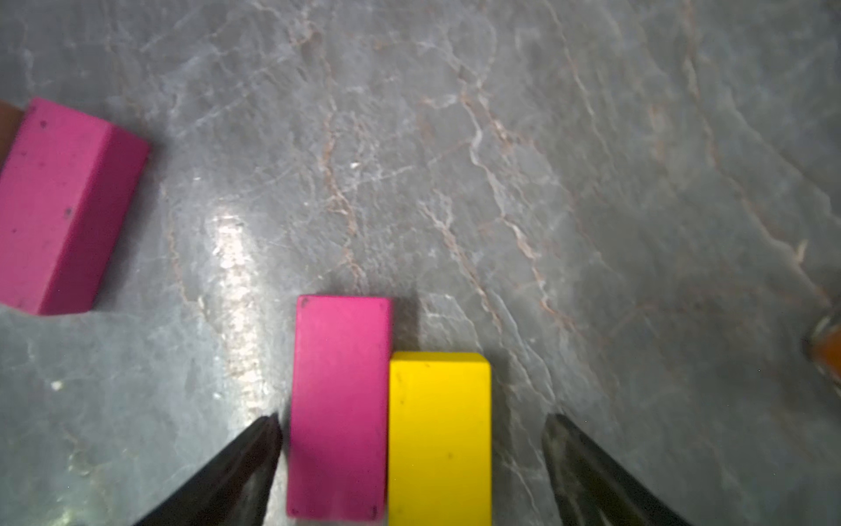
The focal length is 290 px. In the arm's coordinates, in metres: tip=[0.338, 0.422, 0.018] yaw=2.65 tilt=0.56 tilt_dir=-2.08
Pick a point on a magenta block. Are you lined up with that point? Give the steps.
Magenta block: pixel (338, 406)
Where the gripper would land: (413, 429)
Gap right in the image ≈ -0.021 m
Gap up in the image ≈ 0.010 m
Image right, in the arm's axes = (cos(yaw), sin(yaw)) = (cos(2.65), sin(2.65)) = (-0.882, 0.472)
Image up, in the arm's axes = (-sin(yaw), cos(yaw)) = (-0.472, -0.882)
Move = gap right * image right + gap up * image up = -0.021 * (-0.882, 0.472) + 0.010 * (-0.472, -0.882) = (0.014, -0.019) m
Target = tip + move = (0.338, 0.422) + (0.014, -0.019) = (0.352, 0.403) m
Length of the move = sqrt(0.014^2 + (-0.019)^2) = 0.024 m
Lined up (within 0.02 m)? 0.024 >= 0.02, so no
